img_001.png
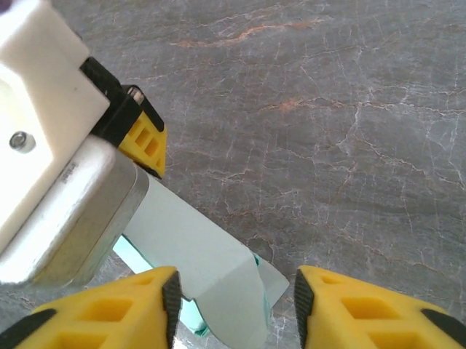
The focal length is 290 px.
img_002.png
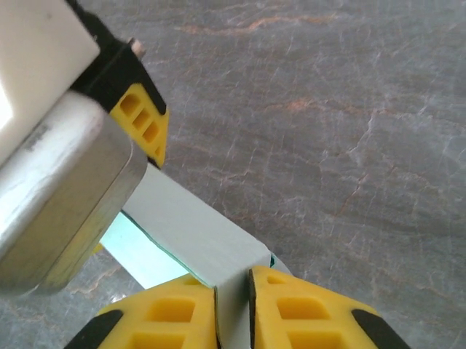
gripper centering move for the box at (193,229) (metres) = left by 0.015 and up by 0.014
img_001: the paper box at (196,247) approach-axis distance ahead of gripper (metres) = 0.027
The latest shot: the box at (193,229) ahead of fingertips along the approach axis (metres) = 0.008
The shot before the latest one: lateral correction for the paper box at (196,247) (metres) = left by 0.017
